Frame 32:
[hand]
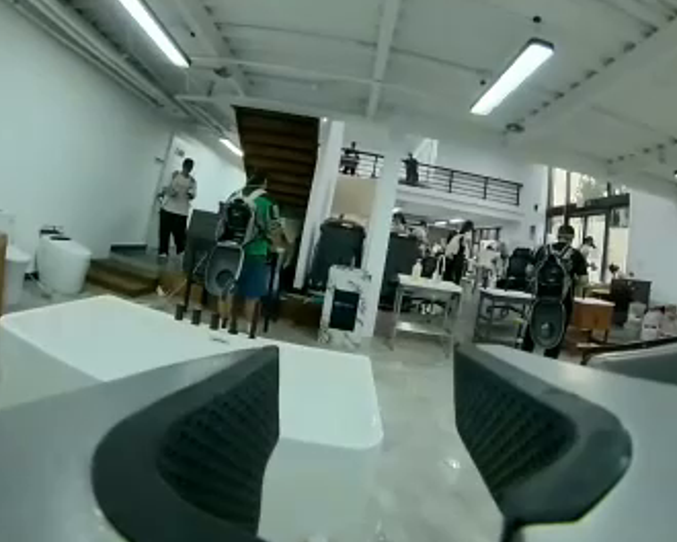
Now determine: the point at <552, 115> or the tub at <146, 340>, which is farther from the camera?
point at <552, 115>

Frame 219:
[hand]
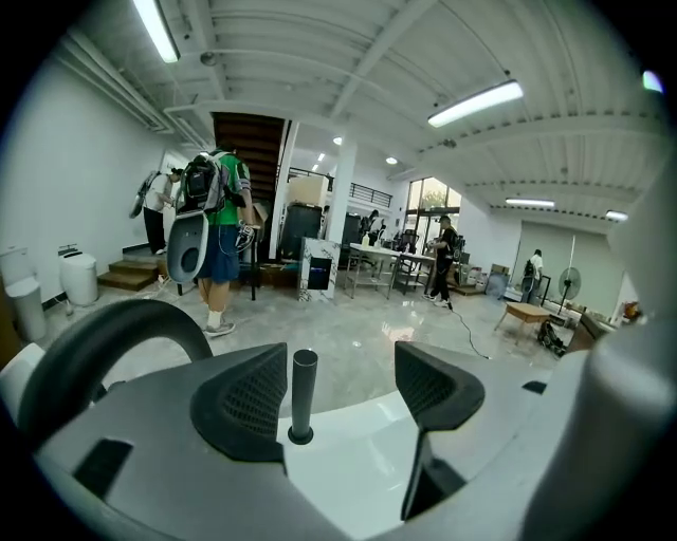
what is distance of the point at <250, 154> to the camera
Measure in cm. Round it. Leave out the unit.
249

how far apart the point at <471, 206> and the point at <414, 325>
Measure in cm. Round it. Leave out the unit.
584

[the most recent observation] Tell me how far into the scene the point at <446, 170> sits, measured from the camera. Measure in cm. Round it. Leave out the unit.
304

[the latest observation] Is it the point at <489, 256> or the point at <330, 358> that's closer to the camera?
point at <330, 358>

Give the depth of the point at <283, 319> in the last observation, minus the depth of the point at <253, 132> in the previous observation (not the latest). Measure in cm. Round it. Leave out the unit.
-286

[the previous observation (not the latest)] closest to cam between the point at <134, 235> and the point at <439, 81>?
point at <439, 81>

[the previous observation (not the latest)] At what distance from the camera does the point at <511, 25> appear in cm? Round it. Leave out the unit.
160

